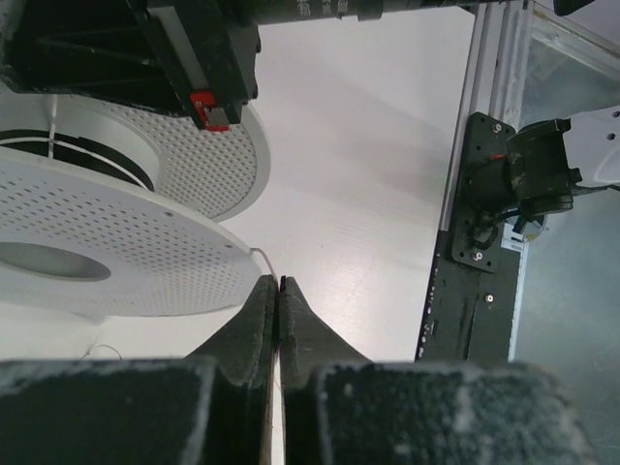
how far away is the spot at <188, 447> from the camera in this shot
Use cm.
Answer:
3
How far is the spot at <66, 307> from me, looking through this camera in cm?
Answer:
24
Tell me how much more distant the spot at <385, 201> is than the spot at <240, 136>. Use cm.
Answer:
30
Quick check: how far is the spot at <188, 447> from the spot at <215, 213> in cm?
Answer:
24
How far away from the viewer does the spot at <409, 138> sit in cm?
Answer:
52
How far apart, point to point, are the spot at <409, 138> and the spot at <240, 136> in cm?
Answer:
36
